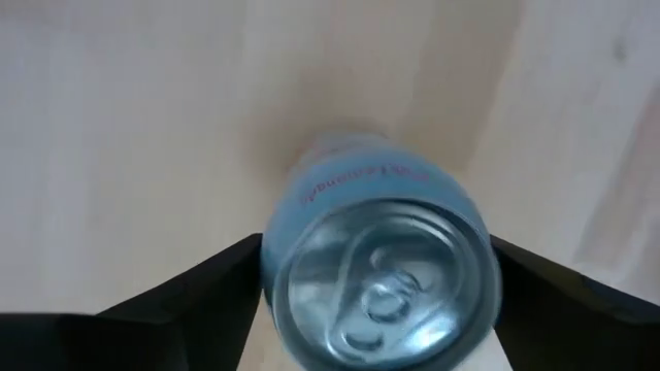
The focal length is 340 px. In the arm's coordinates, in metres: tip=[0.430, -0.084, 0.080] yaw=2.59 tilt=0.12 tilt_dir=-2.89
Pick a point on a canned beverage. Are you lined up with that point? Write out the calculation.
Canned beverage: at (382, 269)
Where the gripper would land: (363, 247)
Error right in the picture ~ -0.002 m
Error up in the picture ~ 0.008 m (measured parallel to the ground, though from here the point appears below the landing spot)
Picture right, in the arm's axes = (cos(yaw), sin(yaw)) = (cos(2.59), sin(2.59)) = (-0.852, 0.524)
Picture up, in the arm's axes = (-sin(yaw), cos(yaw)) = (-0.524, -0.852)
Move = error right * picture right + error up * picture up = -0.002 * (-0.852, 0.524) + 0.008 * (-0.524, -0.852) = (-0.002, -0.008) m
Target = tip + move = (0.430, -0.084) + (-0.002, -0.008) = (0.428, -0.092) m
Length of the move = sqrt((-0.002)**2 + (-0.008)**2) = 0.008 m
Lined up (within 0.02 m)? 0.008 < 0.02, so yes
